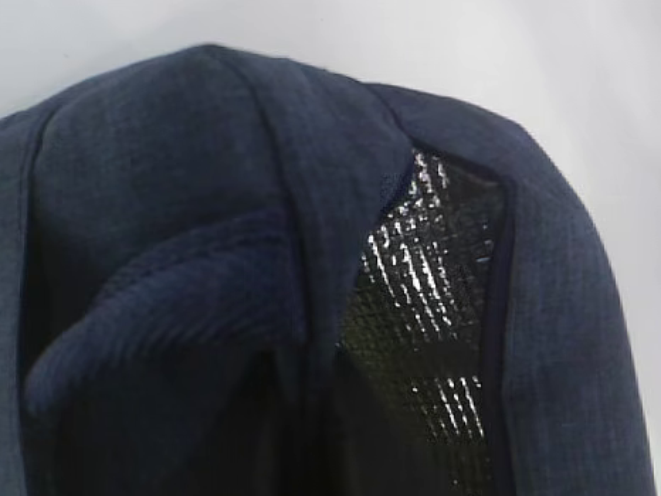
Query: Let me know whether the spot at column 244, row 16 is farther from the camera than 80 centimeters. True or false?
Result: False.
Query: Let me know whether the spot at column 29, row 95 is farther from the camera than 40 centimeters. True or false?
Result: False.
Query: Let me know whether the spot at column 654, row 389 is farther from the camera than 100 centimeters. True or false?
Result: False.
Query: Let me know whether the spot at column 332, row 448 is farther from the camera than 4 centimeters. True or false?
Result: True.
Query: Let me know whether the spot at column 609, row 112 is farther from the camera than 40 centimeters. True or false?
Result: True.
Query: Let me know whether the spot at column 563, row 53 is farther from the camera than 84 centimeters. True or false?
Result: False.
